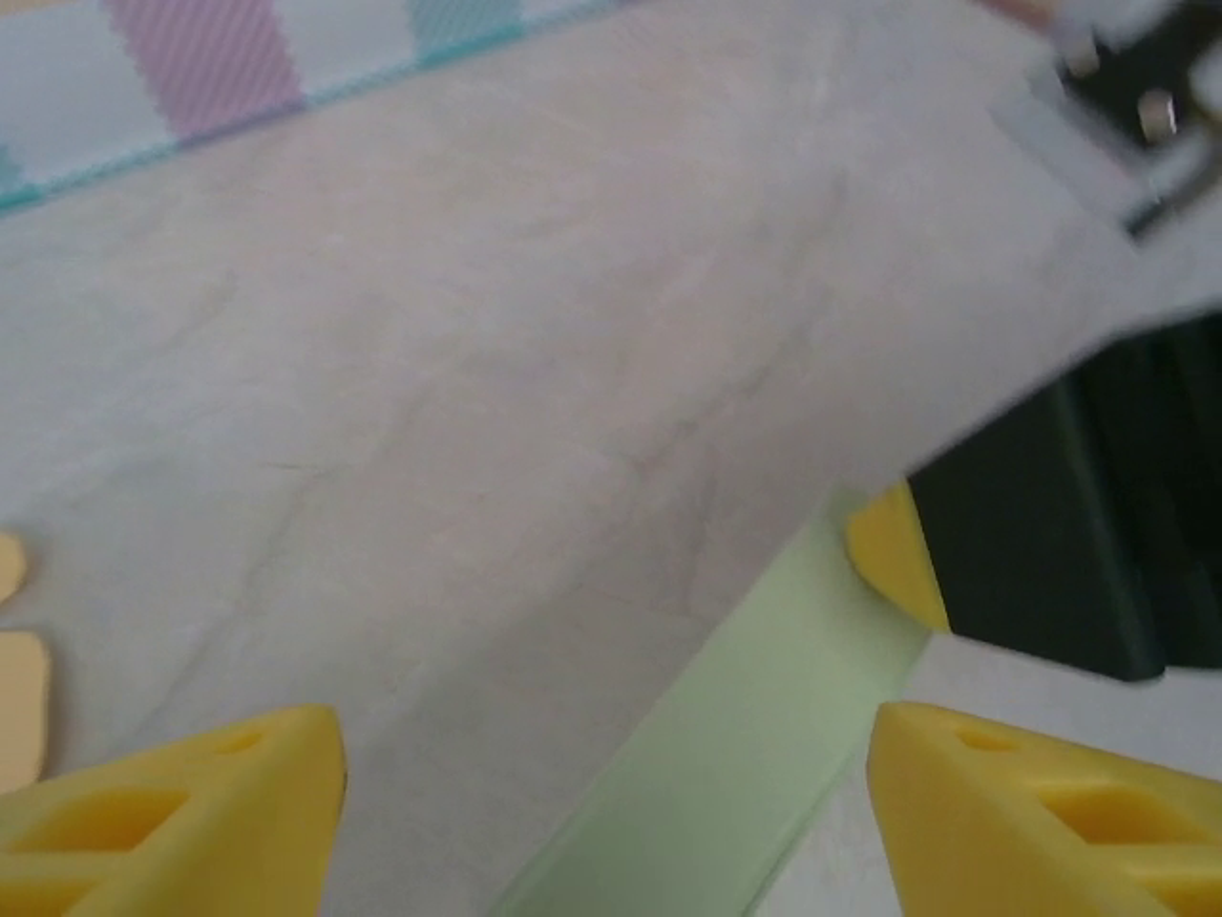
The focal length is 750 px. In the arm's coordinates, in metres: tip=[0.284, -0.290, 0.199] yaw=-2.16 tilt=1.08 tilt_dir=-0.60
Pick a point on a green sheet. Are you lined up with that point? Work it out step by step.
Green sheet: at (684, 830)
Going straight down, the gripper lands at: (598, 848)
Error right in the image ≈ 0.018 m
Error up in the image ≈ 0.004 m
Image right, in the arm's axes = (cos(yaw), sin(yaw)) = (cos(-2.16), sin(-2.16)) = (-0.556, -0.831)
Image up, in the arm's axes = (-sin(yaw), cos(yaw)) = (0.831, -0.556)
Move = error right · image right + error up · image up = 0.018 · (-0.556, -0.831) + 0.004 · (0.831, -0.556) = (-0.007, -0.017) m
Target = tip + move = (0.284, -0.290) + (-0.007, -0.017) = (0.277, -0.307) m
Length of the move = √((-0.007)² + (-0.017)²) = 0.018 m
Lined up (within 0.02 m)? 0.018 < 0.02, so yes
